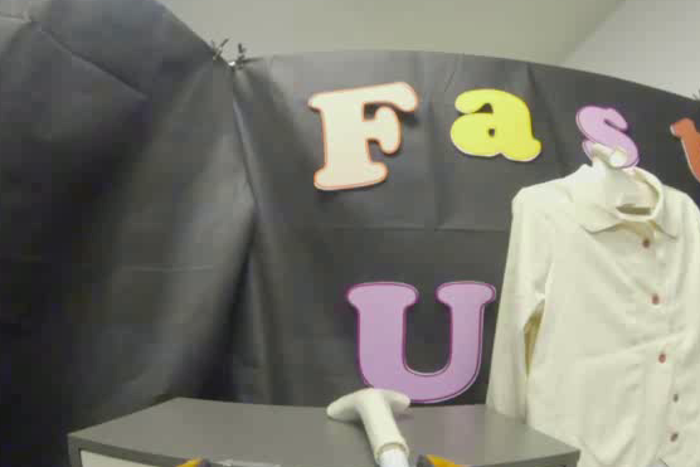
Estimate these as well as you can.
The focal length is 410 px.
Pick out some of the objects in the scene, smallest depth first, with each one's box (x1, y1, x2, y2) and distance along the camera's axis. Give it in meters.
white clothes hanger: [584, 141, 656, 210], 0.534 m
purple letter s: [577, 106, 640, 167], 0.881 m
purple letter u: [347, 282, 496, 404], 0.884 m
yellow letter a: [451, 89, 541, 162], 0.911 m

